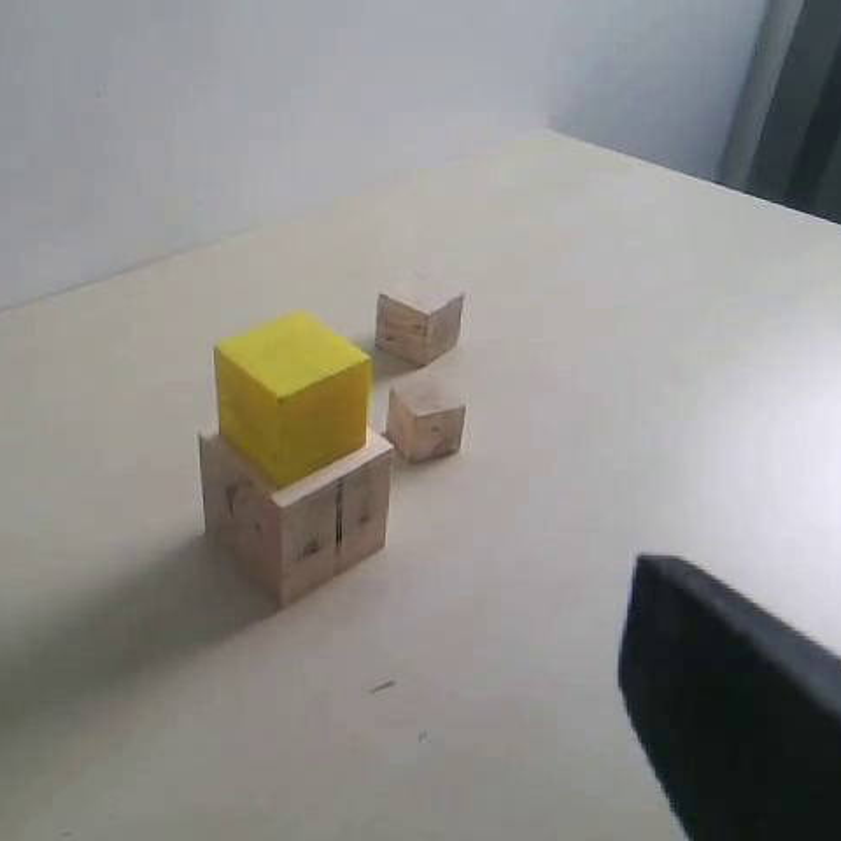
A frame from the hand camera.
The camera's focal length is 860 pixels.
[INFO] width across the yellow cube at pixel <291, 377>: 4 inches
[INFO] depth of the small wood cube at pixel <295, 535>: 18 inches
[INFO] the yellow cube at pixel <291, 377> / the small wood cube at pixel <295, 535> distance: 3 inches
